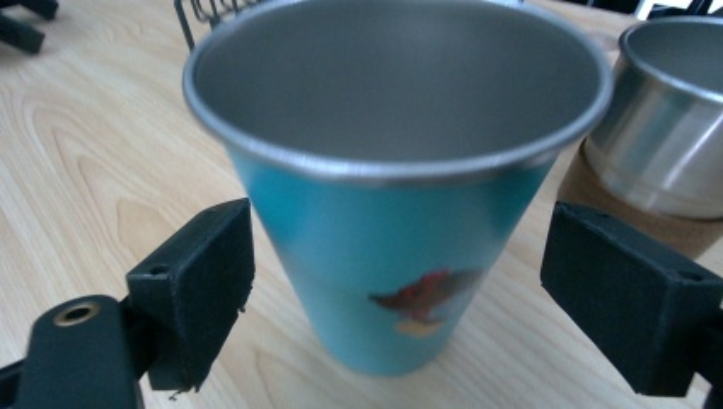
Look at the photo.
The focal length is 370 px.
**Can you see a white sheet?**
no

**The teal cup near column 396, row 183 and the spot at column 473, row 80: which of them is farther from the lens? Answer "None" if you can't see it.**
spot at column 473, row 80

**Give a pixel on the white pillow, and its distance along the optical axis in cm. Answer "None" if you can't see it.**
None

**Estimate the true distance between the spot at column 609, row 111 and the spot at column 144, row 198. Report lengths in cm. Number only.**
23.5

